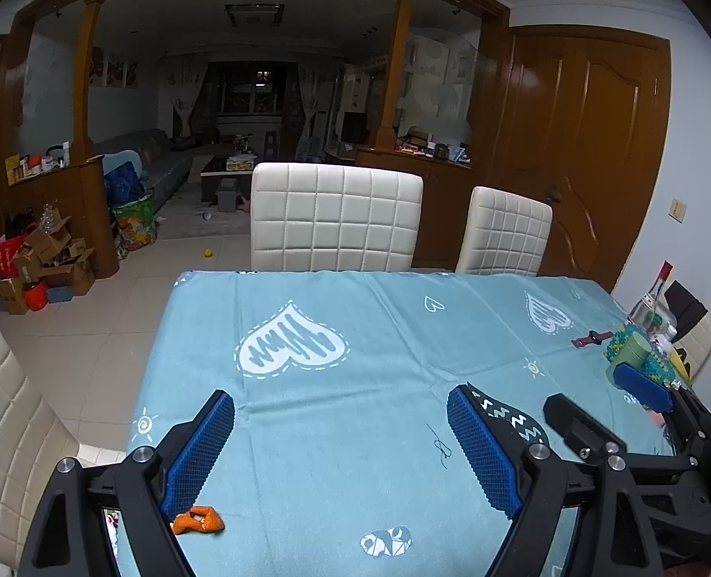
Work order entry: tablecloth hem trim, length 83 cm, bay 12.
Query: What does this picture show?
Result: Black gripper jaws with blue pads reach over a table with a light blue patterned cloth, with white chairs, a wooden door and a dim living room behind.
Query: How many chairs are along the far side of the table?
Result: There are two chairs along the far side.
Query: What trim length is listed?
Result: 83 cm
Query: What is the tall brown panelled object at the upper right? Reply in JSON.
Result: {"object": "door"}
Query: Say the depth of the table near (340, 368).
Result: It's 41 cm away.
